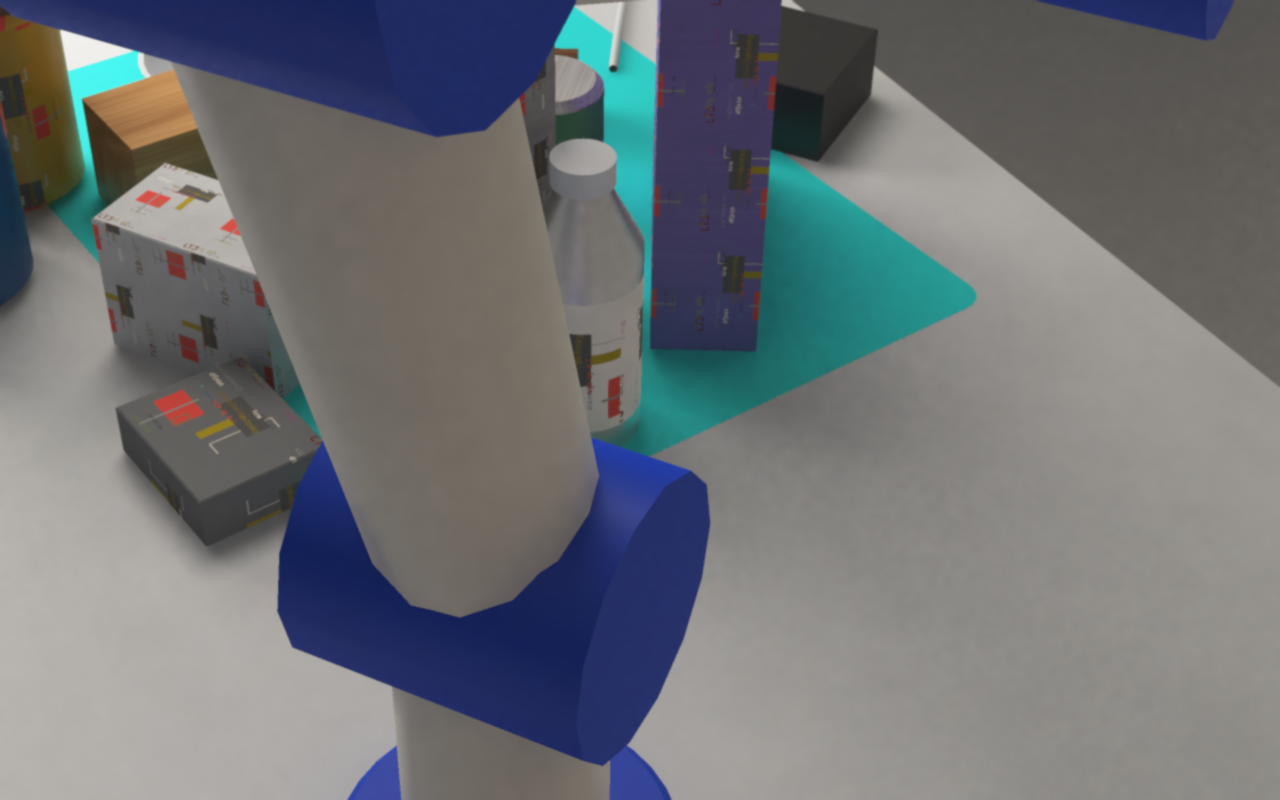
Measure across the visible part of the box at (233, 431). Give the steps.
Actual span ≈ 7.2 cm
Edges: (161, 494), (277, 394)
Apparent span = √((277 - 161)² + (494 - 394)²) = 153 px
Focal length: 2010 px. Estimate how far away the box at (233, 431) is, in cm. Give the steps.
Distance = focal length · actual span / apparent span = 2010 · 7.2 / 153 = 94.6 cm
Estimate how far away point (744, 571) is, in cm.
91.0
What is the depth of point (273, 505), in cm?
92.6
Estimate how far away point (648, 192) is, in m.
1.146
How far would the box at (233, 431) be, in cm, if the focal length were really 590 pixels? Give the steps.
Distance = focal length · actual span / apparent span = 590 · 7.2 / 153 = 27.8 cm
